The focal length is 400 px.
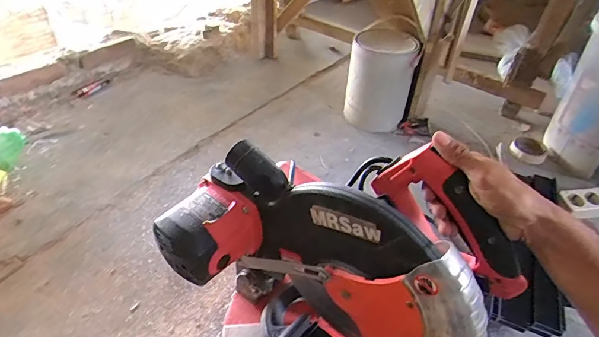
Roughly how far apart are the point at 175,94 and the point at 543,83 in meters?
1.036

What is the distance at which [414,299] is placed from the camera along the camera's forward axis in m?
0.397

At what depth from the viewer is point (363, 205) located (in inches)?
16.02

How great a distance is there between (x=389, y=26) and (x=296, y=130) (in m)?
0.370

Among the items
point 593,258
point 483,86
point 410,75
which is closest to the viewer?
point 593,258

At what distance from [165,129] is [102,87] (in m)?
0.284

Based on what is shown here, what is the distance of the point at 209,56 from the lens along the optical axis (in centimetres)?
130.9

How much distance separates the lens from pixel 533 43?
42.08 inches

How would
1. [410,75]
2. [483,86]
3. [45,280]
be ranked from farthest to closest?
[483,86]
[410,75]
[45,280]

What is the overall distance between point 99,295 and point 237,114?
2.024 ft

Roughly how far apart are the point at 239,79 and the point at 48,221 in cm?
69.7

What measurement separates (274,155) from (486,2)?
1331 mm

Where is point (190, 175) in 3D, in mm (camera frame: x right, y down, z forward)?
(-255, 16, 944)

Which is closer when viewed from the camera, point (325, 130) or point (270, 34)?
point (325, 130)

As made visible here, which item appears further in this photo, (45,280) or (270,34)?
(270,34)

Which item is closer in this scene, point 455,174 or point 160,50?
point 455,174

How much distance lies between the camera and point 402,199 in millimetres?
491

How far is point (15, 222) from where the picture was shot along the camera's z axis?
32.01 inches

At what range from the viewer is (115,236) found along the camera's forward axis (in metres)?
0.800

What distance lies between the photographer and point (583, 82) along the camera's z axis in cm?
90.9

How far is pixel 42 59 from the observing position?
1.106 meters

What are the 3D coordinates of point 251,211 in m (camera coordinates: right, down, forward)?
(-0.062, 0.055, 0.521)

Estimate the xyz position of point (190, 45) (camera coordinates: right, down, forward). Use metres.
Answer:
(-0.350, -0.394, 1.302)
